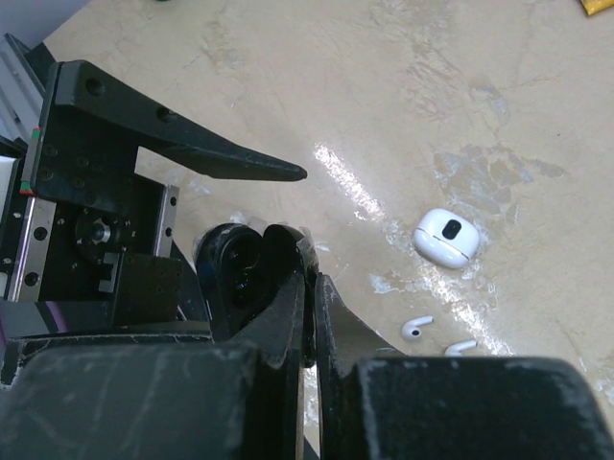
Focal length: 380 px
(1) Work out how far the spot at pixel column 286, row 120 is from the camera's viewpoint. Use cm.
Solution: It's about 41.2 cm away.
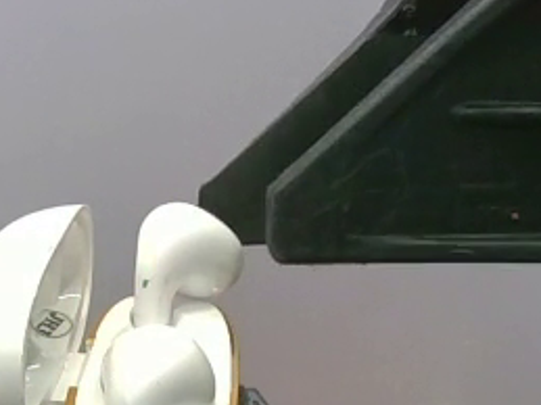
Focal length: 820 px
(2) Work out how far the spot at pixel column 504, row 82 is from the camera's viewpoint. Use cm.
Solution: It's about 13.5 cm away.
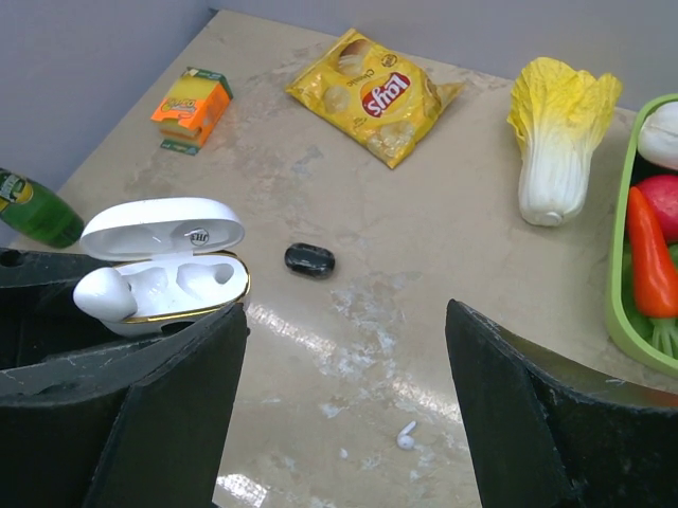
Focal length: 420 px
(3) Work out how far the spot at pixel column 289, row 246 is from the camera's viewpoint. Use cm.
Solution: It's about 56.5 cm away.
